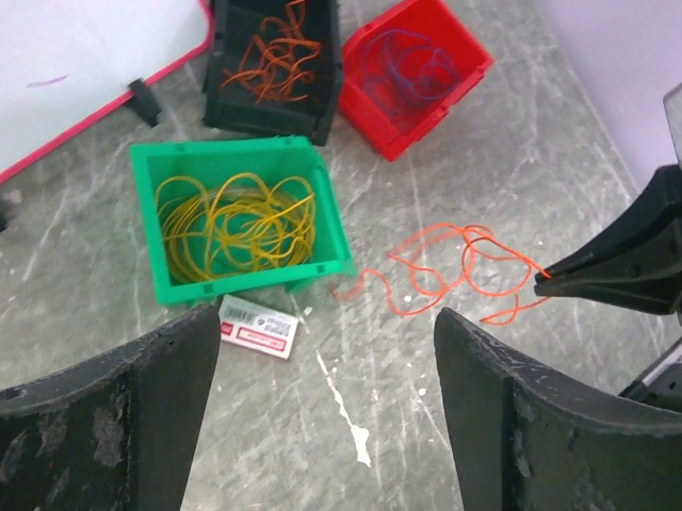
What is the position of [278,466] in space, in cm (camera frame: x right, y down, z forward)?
(-5.2, 17.8, 38.4)

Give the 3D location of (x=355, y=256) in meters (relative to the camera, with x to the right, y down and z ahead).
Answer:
(0.015, 0.001, 0.474)

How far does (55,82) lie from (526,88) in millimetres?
602

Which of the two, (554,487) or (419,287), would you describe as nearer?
(554,487)

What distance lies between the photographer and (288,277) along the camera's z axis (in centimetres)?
35.3

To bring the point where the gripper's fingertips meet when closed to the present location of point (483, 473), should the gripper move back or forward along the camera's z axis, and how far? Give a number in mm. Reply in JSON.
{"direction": "back", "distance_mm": 52}

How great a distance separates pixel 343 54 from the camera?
46.8cm

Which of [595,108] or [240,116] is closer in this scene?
[240,116]

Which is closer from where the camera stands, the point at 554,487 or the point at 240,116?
the point at 554,487

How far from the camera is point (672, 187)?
8.63 inches

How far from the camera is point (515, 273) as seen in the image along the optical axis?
1.827 ft

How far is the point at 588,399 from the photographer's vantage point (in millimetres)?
75

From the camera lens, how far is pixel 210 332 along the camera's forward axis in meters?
0.140

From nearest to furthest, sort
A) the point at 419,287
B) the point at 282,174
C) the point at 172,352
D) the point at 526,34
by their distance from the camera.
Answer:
the point at 172,352 < the point at 282,174 < the point at 419,287 < the point at 526,34

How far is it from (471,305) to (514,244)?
113mm

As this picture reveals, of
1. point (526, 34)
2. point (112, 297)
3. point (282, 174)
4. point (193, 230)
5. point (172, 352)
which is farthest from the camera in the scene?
point (526, 34)

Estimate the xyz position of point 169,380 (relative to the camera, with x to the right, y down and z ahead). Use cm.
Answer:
(-4.0, 2.9, 10.7)

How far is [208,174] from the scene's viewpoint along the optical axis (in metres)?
0.389

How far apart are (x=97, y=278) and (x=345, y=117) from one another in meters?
0.306

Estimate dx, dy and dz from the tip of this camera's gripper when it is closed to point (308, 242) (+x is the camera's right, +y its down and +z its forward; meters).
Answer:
(-0.026, -0.031, 0.288)

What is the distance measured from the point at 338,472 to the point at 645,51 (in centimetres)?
74.9

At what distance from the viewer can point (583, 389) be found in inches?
3.27

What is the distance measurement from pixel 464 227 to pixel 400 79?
19.6 centimetres

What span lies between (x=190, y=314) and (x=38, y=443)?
0.219 feet

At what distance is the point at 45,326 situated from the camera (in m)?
0.348

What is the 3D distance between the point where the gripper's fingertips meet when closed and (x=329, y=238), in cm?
27.5

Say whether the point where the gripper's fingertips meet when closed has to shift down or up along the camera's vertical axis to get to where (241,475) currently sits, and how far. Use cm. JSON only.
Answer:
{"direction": "down", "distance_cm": 16.0}
